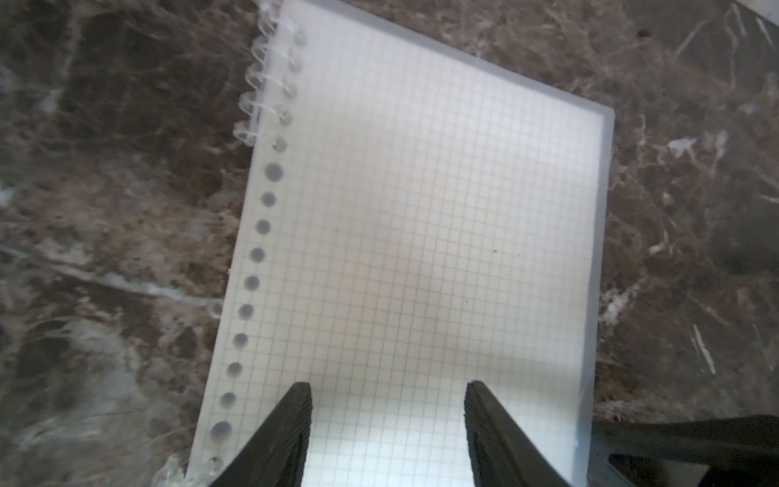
- Would pulling the coil to the right bring it closer to the centre of the photo?
- Yes
- Does the right side of the frame lie nearer to the coil than the left side does?
- No
